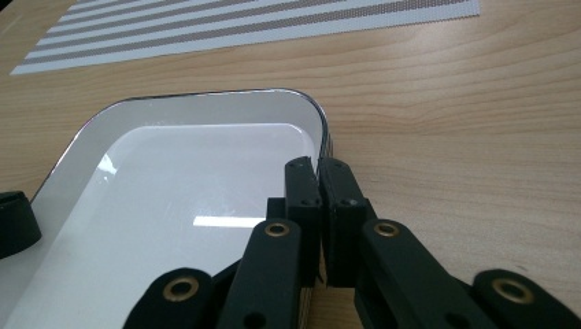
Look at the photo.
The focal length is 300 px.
measured depth of the point at (85, 185): 0.178 metres
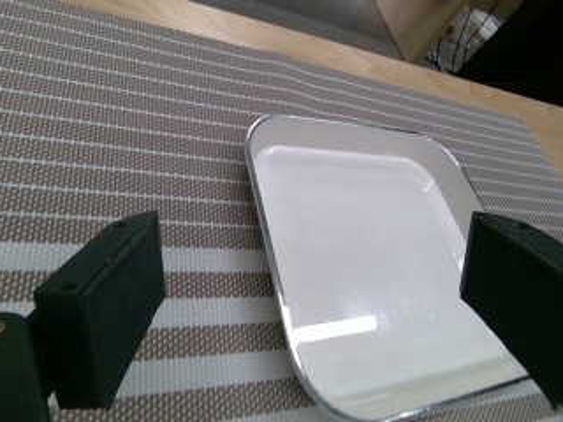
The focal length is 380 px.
measured depth of the point at (180, 375): 0.138 metres
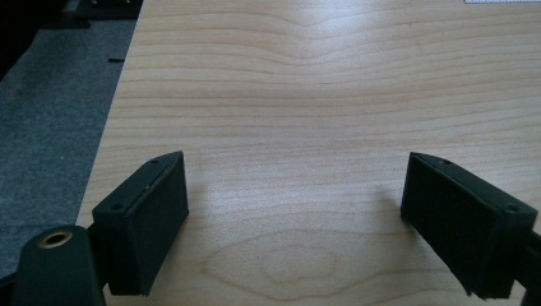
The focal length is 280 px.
measured depth of the point at (508, 267): 0.060 metres
